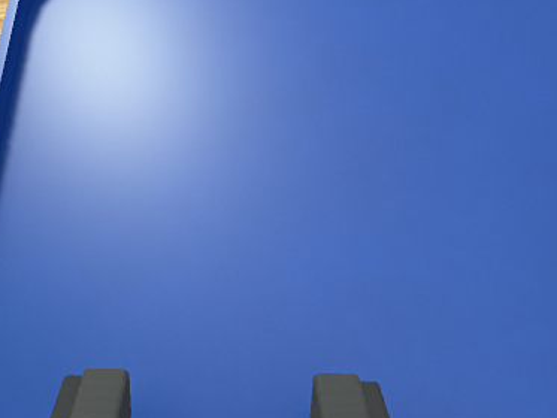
The distance from the camera to the tray seen at (x=335, y=206) is 16.7 centimetres.
The distance from the camera to the spot at (x=191, y=317) is 15.5 centimetres.
The distance from the camera to the spot at (x=91, y=324) is 15.5 centimetres.
The distance from the camera to the spot at (x=445, y=58) is 18.6 centimetres.
The distance from the camera to the spot at (x=220, y=239) is 16.4 centimetres.
The distance from the camera to the spot at (x=245, y=102) is 18.1 centimetres.
